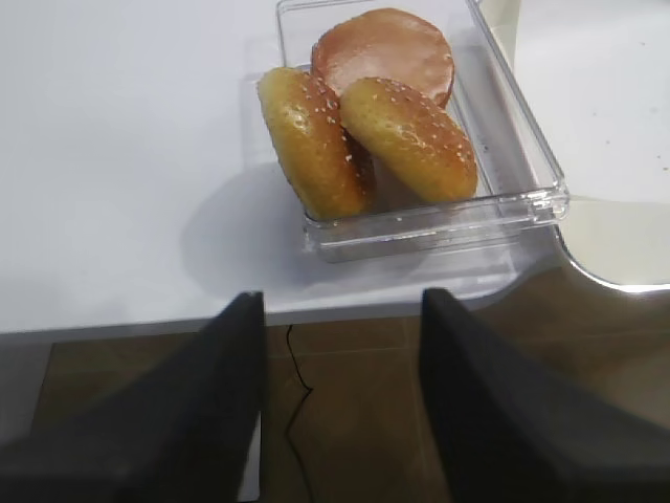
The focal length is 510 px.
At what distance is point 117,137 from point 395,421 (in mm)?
859

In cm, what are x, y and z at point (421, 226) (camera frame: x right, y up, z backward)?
(4.2, 0.0, -25.2)

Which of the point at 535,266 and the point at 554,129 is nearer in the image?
the point at 535,266

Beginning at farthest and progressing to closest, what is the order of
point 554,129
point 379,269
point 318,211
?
1. point 554,129
2. point 379,269
3. point 318,211

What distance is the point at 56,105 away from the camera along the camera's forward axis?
0.369m

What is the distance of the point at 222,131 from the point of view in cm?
35.0

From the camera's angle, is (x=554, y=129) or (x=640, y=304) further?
(x=554, y=129)

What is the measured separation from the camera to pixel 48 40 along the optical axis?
1.336 ft

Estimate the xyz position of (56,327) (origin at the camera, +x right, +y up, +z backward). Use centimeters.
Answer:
(-15.1, -5.4, -28.0)

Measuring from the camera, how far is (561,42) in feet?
1.258

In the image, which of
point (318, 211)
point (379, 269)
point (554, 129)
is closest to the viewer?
point (318, 211)

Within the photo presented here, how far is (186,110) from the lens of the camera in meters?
0.362

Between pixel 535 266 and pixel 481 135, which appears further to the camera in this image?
pixel 481 135

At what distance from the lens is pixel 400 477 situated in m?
0.979

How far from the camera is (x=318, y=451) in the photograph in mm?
1008

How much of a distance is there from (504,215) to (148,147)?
232mm

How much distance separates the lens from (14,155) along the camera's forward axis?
0.344 m

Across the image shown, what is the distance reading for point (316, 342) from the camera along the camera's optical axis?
1123mm

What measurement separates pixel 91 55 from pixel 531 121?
325 millimetres

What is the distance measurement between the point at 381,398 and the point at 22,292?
0.870m

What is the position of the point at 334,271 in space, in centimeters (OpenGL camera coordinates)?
(-0.1, -2.5, -28.9)

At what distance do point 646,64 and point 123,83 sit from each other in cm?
37.8

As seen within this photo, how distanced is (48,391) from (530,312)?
1.056m
